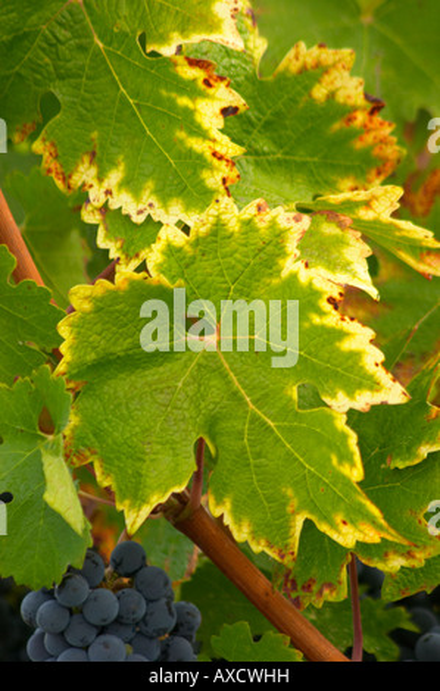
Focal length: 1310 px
I want to know how far the grape cluster @ [111, 613] is from the grape vine leaf @ [225, 387].
Answer:
10.6 centimetres
How much distance separates the camera from the vine stem @ [253, 584]?
Answer:
49.4 centimetres
Report the depth value at the spot at [215, 18].
Answer:
46.5 centimetres
Guess how far the grape cluster @ [111, 613] is from the lens.
Answer:
50.0 centimetres
Measure how far the dark purple grape @ [100, 607] and the vine stem @ [253, 584] are from each other.
Answer:
5.9 centimetres
What's the distance from my viewpoint to the dark purple grape @ [100, 607]?
Answer:
49.9 centimetres
Need depth of the grape vine leaf @ [225, 387] from the camera.
Answer:
46.1 centimetres
